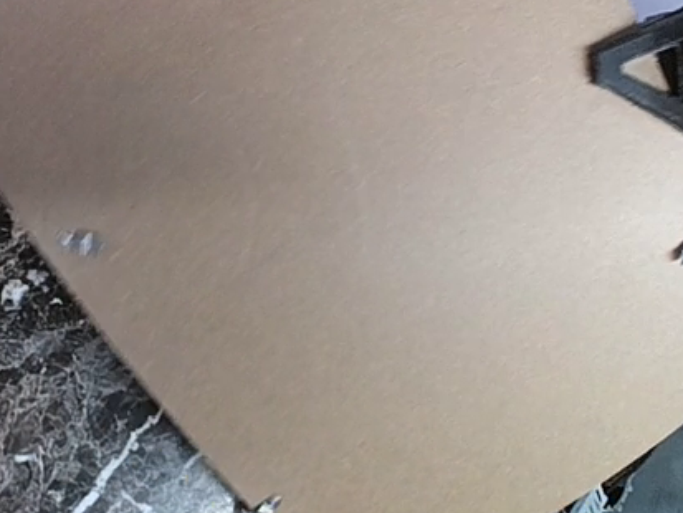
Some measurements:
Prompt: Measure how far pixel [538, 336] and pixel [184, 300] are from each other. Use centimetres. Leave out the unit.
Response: 18.3

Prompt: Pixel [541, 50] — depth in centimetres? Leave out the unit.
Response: 24.6

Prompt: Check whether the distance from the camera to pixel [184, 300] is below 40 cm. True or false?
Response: true

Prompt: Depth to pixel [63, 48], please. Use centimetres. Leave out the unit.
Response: 21.8

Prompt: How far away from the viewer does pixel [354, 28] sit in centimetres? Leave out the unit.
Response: 23.6

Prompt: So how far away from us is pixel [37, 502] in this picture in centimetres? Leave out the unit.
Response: 23.0

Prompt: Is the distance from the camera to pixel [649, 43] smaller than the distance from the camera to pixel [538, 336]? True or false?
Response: true

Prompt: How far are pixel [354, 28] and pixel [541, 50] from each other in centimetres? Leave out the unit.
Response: 8.9

